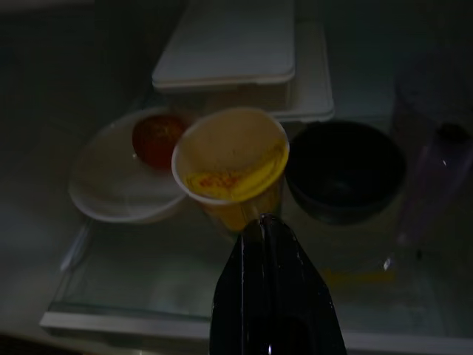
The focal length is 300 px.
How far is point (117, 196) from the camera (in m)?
0.326
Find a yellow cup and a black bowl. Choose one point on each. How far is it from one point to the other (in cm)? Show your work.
Yellow cup: pixel (242, 140), depth ≈ 26.9 cm
Black bowl: pixel (332, 192), depth ≈ 28.8 cm
Offset in the image plane ≈ 10.0 cm
Depth offset = 28.8 − 26.9 = 1.9 cm
Straight-line distance = √(offset in the image plane² + depth offset²) = √(10.0² + 1.9²) = 10.2 cm
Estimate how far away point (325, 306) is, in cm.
6.8
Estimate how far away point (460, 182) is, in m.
0.228
